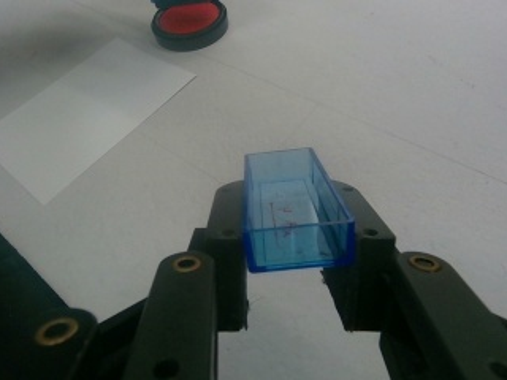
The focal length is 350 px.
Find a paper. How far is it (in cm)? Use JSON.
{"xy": [86, 114], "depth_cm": 26.8}
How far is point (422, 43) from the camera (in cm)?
26.9
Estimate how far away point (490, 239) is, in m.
0.18
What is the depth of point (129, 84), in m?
0.28
